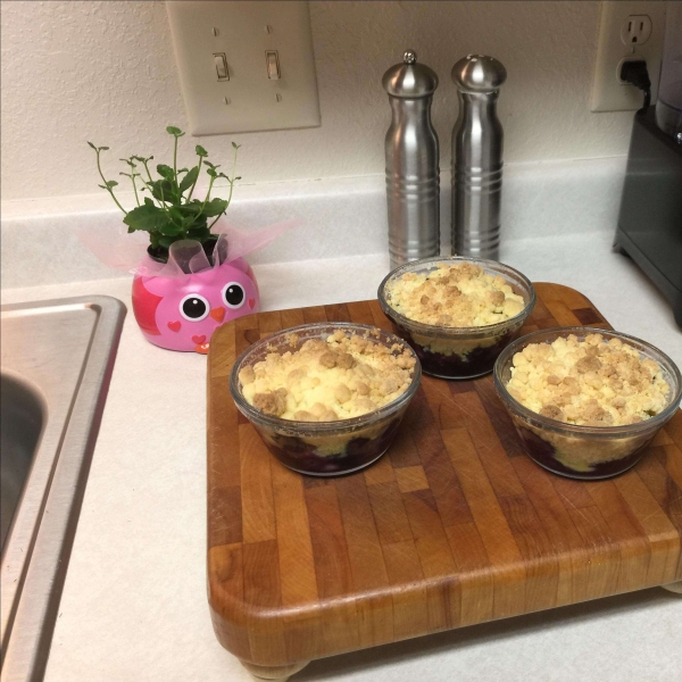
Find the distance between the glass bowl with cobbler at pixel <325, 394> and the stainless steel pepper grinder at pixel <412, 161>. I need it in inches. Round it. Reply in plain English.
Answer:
The distance from the glass bowl with cobbler at pixel <325, 394> to the stainless steel pepper grinder at pixel <412, 161> is 9 inches.
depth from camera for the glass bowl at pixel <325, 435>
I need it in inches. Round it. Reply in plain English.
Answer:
Seen from the camera, the glass bowl at pixel <325, 435> lies at a depth of 24 inches.
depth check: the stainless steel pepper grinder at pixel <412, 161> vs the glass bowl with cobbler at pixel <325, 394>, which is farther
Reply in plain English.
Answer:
Of the stainless steel pepper grinder at pixel <412, 161> and the glass bowl with cobbler at pixel <325, 394>, the one sitting further away is the stainless steel pepper grinder.
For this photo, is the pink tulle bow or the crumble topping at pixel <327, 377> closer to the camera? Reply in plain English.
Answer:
Weighing the pink tulle bow against the crumble topping at pixel <327, 377> for camera distance, the nearer is the crumble topping.
